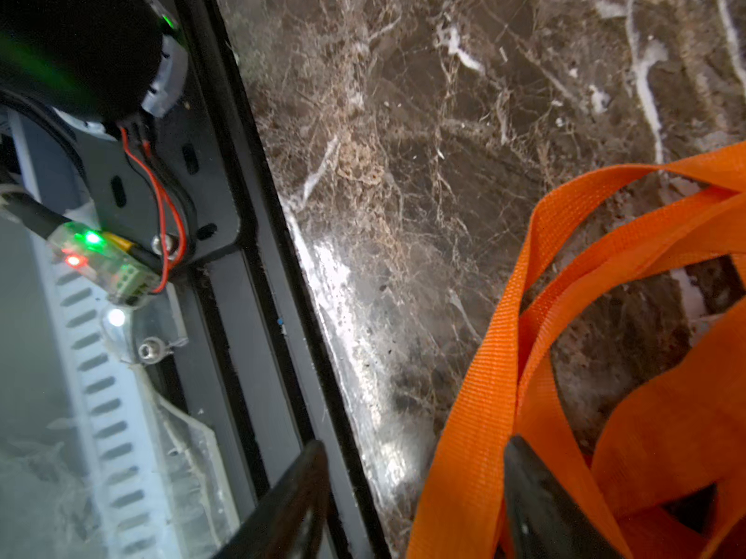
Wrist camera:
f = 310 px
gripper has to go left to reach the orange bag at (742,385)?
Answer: no
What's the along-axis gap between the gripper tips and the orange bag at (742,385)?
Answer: Looks like 2.4cm.
